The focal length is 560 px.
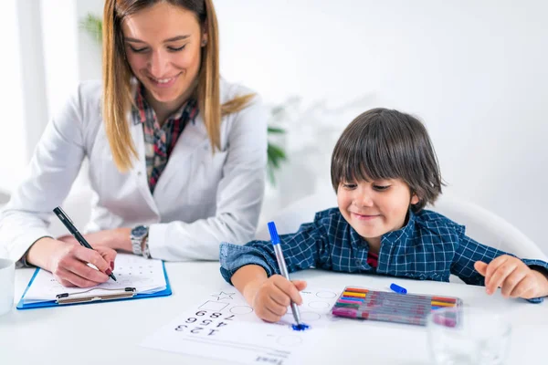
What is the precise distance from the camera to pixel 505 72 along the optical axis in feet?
6.07

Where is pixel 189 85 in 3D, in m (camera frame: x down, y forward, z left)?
(-0.24, 1.36, 0.21)

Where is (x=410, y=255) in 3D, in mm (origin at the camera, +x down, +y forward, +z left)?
(141, 1070, -263)

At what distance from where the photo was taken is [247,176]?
1308mm

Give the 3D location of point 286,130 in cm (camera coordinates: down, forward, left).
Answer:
(-22, 232, -5)

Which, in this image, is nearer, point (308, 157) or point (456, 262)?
point (456, 262)

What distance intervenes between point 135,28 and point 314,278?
65 cm

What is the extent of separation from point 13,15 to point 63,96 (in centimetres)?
38

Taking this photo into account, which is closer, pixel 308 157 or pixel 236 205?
pixel 236 205

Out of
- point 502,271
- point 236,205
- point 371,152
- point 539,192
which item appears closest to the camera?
point 502,271

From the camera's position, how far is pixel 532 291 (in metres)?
0.88

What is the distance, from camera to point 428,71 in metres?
2.00

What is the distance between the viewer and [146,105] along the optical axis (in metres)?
1.37

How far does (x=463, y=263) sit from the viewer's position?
1073 millimetres

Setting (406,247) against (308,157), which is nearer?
(406,247)

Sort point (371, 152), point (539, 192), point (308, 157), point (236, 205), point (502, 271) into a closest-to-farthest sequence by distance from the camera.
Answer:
point (502, 271) < point (371, 152) < point (236, 205) < point (539, 192) < point (308, 157)

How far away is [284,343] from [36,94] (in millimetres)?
2027

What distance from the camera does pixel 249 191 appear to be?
1306mm

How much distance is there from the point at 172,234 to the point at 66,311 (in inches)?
14.1

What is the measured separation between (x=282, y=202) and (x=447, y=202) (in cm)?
123

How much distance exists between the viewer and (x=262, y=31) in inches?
92.7

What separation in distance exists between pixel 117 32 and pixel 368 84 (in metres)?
1.16

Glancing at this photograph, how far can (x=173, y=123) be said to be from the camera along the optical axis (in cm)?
137
